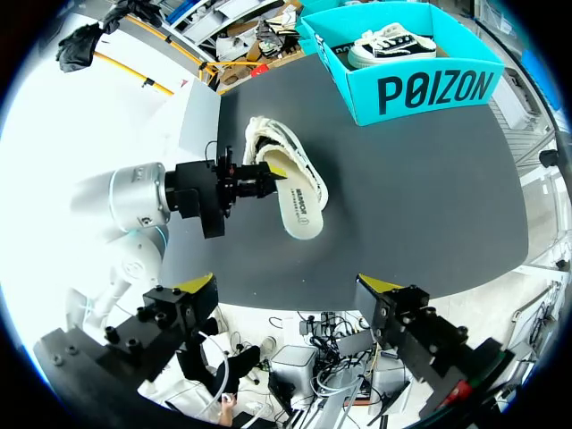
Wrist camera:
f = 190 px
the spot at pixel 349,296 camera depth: 31.4 cm
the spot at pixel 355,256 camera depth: 32.0 cm
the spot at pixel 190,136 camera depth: 42.0 cm
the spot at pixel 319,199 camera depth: 31.2 cm
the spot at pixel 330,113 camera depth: 37.2 cm
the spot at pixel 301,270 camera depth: 36.0 cm
